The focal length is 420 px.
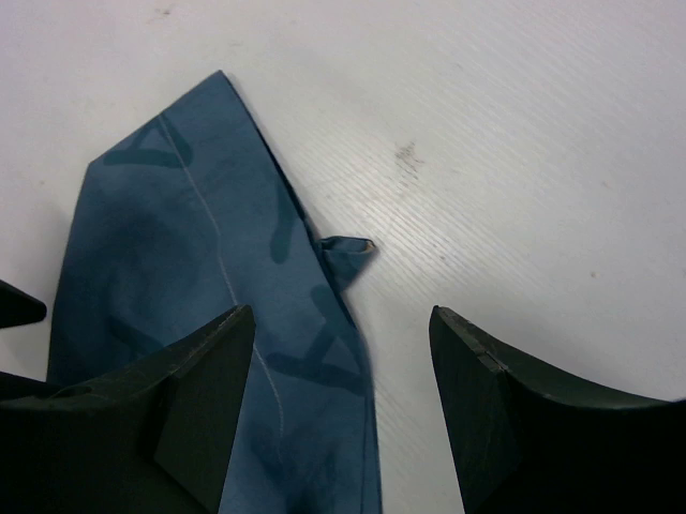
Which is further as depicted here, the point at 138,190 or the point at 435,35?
the point at 138,190

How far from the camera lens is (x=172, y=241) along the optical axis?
236 mm

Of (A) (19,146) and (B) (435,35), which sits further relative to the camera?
(A) (19,146)

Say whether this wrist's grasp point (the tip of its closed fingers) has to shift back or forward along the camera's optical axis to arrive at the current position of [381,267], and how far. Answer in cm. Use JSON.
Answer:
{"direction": "forward", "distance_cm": 7.3}

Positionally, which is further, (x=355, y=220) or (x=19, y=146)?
(x=19, y=146)

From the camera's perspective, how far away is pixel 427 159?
22.2 cm

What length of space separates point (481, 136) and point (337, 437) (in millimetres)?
169

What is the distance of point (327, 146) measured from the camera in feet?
0.776

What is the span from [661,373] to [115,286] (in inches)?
10.97

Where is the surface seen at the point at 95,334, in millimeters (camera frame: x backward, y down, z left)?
(-238, 45, 138)

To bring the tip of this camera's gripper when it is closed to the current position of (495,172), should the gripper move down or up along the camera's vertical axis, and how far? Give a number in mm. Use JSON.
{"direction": "up", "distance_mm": 63}

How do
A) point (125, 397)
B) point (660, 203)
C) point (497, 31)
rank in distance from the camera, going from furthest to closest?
point (497, 31) → point (660, 203) → point (125, 397)

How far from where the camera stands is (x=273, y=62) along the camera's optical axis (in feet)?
0.822

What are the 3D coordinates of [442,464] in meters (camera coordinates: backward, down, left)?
(-0.205, 0.102, -0.050)

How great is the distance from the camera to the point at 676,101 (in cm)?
19.5

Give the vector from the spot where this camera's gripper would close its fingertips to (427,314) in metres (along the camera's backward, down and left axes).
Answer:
(-0.065, 0.009, -0.044)

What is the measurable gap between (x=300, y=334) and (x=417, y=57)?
0.161m

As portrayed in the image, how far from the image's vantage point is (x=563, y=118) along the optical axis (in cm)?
20.7

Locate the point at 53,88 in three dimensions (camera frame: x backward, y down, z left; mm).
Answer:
(-292, -117, 201)

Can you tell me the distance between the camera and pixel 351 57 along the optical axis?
9.39 inches

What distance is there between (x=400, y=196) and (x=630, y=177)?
109mm

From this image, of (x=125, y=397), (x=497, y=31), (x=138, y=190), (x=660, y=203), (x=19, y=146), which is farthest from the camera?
(x=19, y=146)

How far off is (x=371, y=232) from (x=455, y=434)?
0.419 feet

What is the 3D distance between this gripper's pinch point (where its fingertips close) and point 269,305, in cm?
7.2

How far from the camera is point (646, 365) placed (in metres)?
0.188

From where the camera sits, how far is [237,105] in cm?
24.8

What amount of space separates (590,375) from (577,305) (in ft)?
0.106
